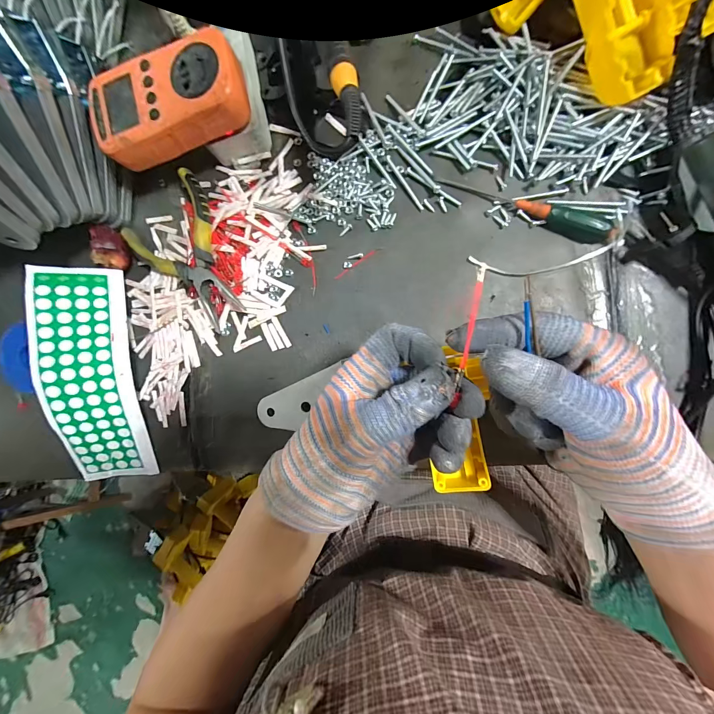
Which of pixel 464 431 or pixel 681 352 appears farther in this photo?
pixel 681 352

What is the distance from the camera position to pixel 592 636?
171 millimetres

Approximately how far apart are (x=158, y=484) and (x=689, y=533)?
1.546 meters

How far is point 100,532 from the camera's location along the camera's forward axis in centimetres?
122.9

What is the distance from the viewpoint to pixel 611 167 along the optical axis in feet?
0.819

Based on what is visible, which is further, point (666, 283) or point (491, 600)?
point (666, 283)

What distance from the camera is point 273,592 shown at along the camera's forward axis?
20.2 centimetres

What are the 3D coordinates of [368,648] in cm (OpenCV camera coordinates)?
(0.6, 14.9, 16.4)

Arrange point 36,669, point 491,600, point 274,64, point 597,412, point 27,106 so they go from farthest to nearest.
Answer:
point 36,669
point 274,64
point 27,106
point 491,600
point 597,412

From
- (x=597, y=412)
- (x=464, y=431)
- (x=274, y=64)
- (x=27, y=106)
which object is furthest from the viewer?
(x=274, y=64)

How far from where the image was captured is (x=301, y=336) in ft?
0.988

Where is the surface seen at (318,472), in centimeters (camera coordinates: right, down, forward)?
(-2.0, 6.0, 16.6)

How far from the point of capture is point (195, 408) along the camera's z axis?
0.322m

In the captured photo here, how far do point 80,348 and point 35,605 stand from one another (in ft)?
5.488

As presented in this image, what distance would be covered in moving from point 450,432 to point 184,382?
274 mm

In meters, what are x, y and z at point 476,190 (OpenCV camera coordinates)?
(0.103, -0.144, 0.277)

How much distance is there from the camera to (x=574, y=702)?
138 millimetres

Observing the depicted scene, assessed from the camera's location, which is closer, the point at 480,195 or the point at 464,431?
the point at 464,431

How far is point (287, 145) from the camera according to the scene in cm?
30.3

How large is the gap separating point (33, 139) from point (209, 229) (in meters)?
0.132

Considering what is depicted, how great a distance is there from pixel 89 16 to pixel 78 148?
14.8 centimetres

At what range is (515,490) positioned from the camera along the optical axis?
1.164ft

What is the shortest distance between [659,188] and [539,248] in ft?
0.310
